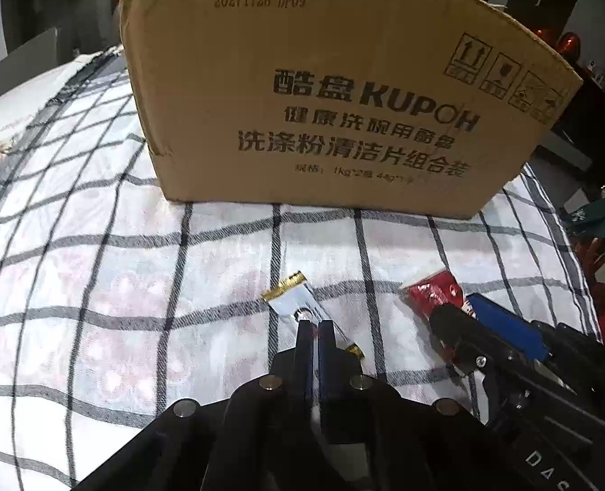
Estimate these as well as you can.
the spot at pixel (278, 255) camera depth: 15.9cm
the spot at pixel (366, 397) distance from the spot at pixel (278, 255): 10.2cm
depth order the spot at pixel (366, 397) vs the spot at pixel (395, 153) - farther: The spot at pixel (395, 153)
camera distance the spot at pixel (277, 264) minus the spot at pixel (241, 362): 3.1cm
measured depth of the spot at pixel (379, 311): 14.8cm
the spot at pixel (389, 338) depth from viewpoint: 14.1cm
